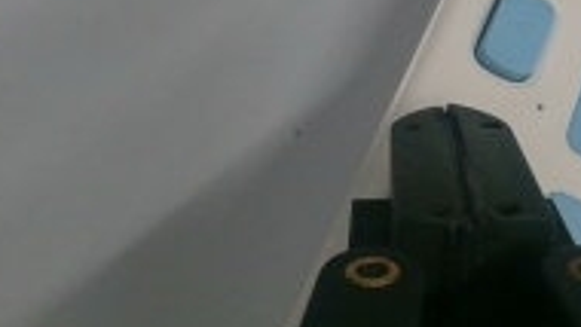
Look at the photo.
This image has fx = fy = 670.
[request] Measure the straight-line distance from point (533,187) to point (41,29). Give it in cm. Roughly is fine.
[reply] 11 cm
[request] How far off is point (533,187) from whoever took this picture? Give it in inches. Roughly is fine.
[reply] 3 in
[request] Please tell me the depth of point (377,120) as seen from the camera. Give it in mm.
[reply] 146 mm
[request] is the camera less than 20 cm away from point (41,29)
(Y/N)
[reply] Y
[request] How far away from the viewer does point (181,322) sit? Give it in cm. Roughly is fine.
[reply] 13 cm
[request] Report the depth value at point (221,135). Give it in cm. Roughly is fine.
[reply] 14 cm
